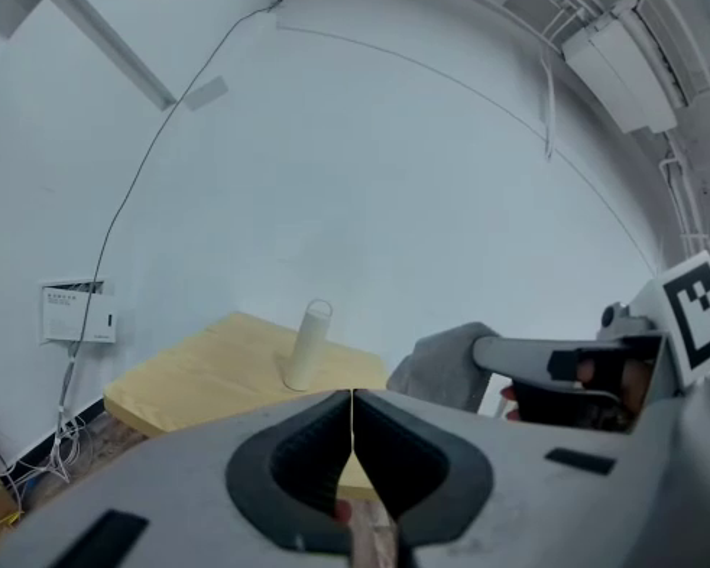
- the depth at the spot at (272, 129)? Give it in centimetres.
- 73.5 centimetres
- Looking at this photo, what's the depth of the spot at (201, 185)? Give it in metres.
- 0.715 metres
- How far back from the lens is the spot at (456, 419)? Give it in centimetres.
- 7.2 centimetres
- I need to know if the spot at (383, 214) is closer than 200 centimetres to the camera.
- yes
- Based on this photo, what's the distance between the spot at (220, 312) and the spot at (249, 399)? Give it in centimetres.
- 54.6 centimetres
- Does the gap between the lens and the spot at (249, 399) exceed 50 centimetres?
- no
